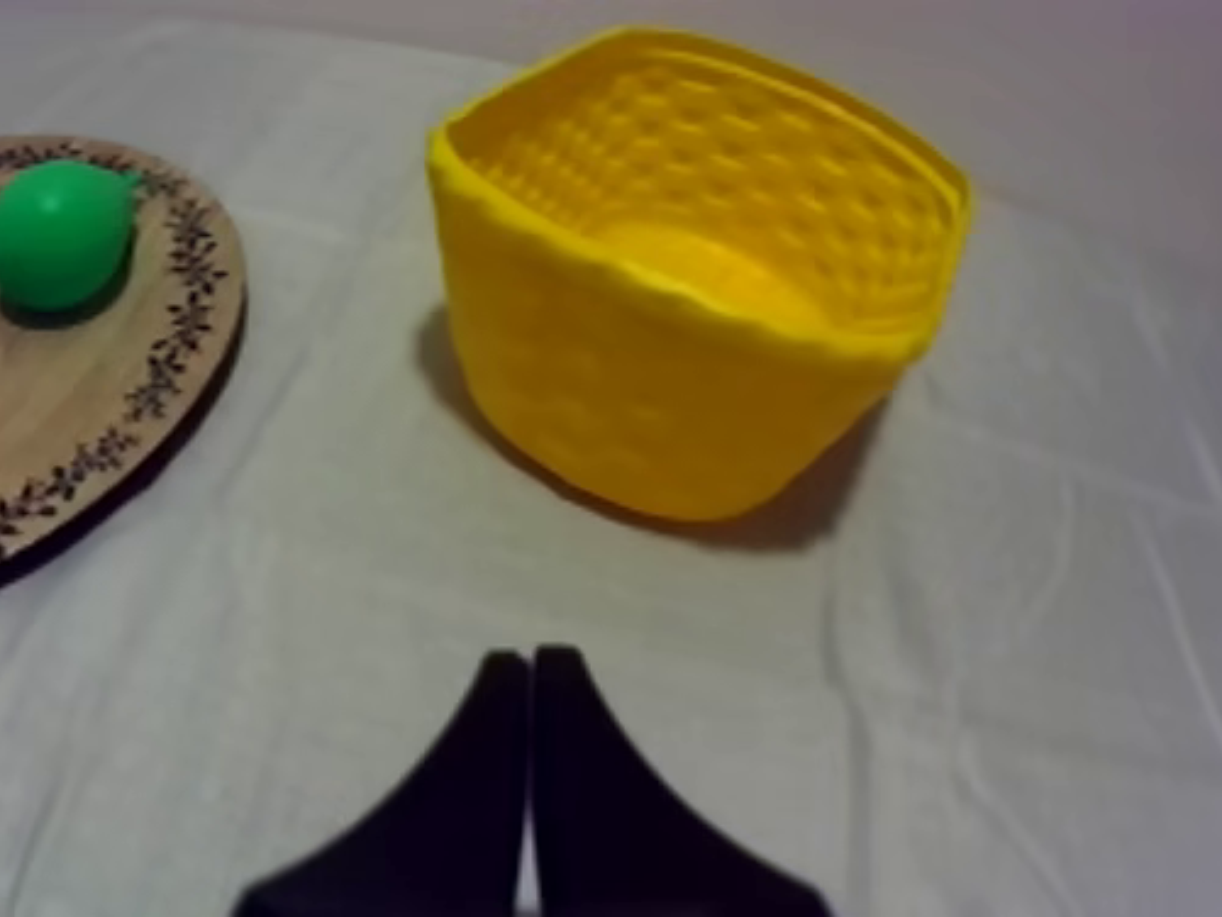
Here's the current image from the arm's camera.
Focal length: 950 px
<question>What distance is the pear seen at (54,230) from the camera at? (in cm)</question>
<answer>32.7</answer>
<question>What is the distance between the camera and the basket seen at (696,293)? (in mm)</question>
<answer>261</answer>
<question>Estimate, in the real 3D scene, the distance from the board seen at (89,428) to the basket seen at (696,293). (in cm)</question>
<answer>21.9</answer>
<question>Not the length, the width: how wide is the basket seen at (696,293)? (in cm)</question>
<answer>16.1</answer>
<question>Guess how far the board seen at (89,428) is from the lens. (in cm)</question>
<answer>31.4</answer>
